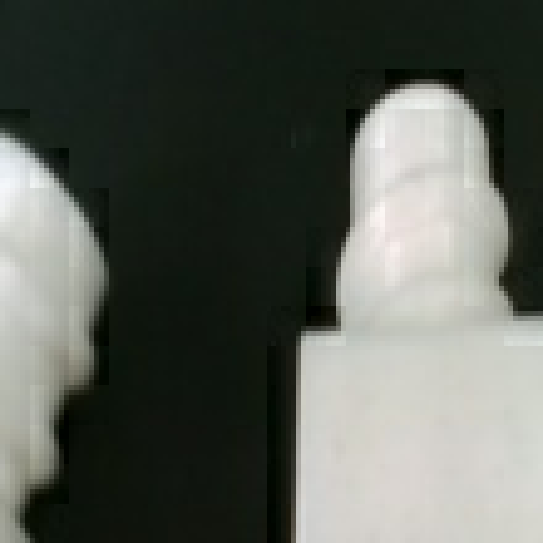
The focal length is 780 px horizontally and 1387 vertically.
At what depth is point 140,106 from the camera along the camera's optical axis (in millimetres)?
149

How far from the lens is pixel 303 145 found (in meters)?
0.14

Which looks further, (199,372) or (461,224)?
(199,372)

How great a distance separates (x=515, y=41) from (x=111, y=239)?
0.07m

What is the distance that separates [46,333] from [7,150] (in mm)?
16

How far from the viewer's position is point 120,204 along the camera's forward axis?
14.2 centimetres

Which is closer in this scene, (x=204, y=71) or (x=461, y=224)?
(x=461, y=224)

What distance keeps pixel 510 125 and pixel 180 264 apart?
0.06 metres

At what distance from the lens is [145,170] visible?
0.14 meters

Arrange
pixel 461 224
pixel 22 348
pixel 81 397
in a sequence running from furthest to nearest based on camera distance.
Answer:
pixel 81 397 → pixel 22 348 → pixel 461 224

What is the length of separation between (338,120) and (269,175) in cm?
1.4

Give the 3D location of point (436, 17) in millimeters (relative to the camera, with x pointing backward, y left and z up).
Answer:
(-146, -31, 27)

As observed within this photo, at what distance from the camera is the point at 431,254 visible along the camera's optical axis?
3.22 inches

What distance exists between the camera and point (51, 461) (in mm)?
115

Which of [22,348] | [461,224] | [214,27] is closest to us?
[461,224]

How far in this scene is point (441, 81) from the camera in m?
0.14

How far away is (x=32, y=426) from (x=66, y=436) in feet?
0.06

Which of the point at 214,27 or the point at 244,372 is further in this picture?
the point at 214,27

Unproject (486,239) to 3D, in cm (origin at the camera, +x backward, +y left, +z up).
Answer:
(-8.4, -2.3, 0.2)

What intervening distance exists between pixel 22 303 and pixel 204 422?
0.03 m

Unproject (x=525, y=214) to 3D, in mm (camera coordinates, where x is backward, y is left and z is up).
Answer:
(-129, -43, 6)

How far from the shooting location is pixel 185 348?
0.429ft

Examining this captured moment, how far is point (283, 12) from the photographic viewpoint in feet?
0.50
